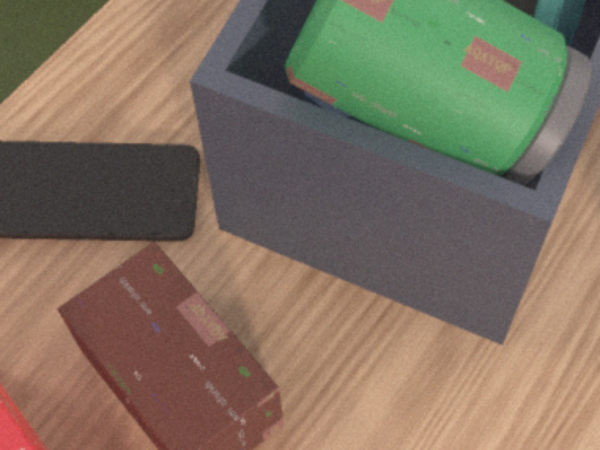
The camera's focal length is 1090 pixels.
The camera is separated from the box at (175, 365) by 60.5 centimeters.
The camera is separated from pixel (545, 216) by 53.1 centimeters.
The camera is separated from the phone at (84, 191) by 72.9 centimeters.
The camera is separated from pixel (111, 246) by 72.0 centimeters.
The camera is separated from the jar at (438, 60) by 52.1 centimeters.
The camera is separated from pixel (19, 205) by 72.5 centimeters.
